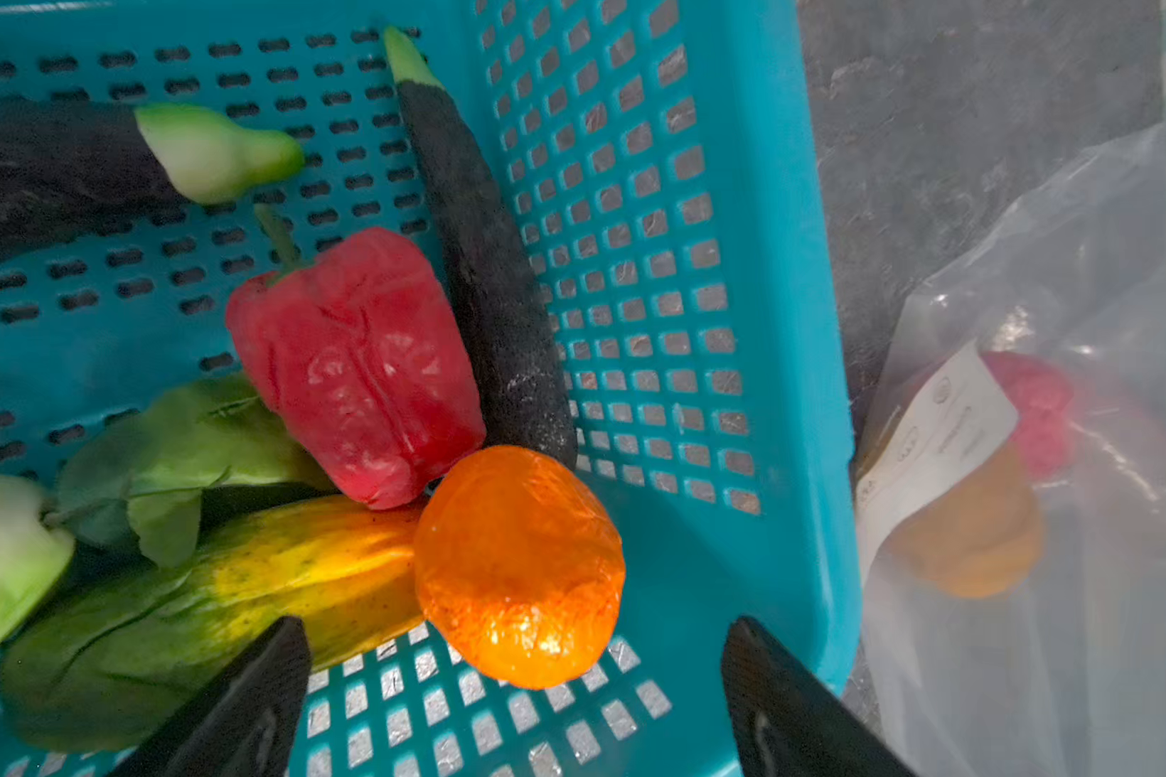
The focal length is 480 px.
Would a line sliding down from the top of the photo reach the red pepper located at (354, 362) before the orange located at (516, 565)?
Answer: yes
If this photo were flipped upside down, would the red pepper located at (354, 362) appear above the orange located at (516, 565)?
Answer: no
